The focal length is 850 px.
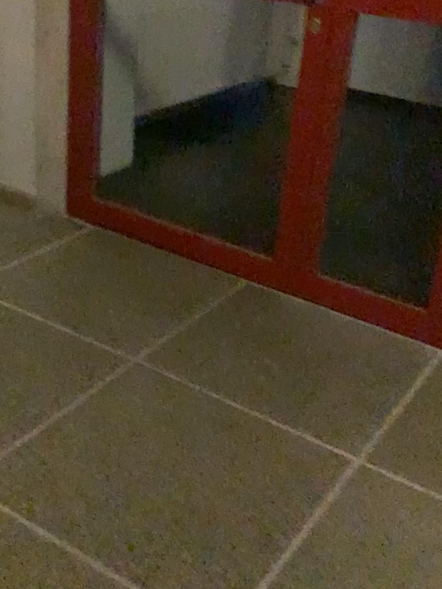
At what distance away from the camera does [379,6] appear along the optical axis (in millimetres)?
2456

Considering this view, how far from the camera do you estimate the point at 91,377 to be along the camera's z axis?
98.3 inches

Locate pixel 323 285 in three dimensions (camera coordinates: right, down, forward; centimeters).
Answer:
(35, -3, 293)

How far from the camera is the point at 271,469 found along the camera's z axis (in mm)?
2201

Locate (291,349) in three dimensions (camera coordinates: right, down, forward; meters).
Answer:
(0.22, 0.17, 2.73)

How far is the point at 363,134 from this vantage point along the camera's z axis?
15.7 ft

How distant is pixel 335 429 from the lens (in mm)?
2371

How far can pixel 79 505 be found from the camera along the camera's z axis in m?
2.03

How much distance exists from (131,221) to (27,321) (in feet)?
2.42

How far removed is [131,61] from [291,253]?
67.6 inches

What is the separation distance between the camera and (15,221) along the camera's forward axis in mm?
3385

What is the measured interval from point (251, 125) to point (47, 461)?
9.94ft

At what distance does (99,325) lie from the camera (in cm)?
276

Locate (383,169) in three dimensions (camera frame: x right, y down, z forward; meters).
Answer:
(0.82, -0.63, 4.30)

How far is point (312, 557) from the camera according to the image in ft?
6.41
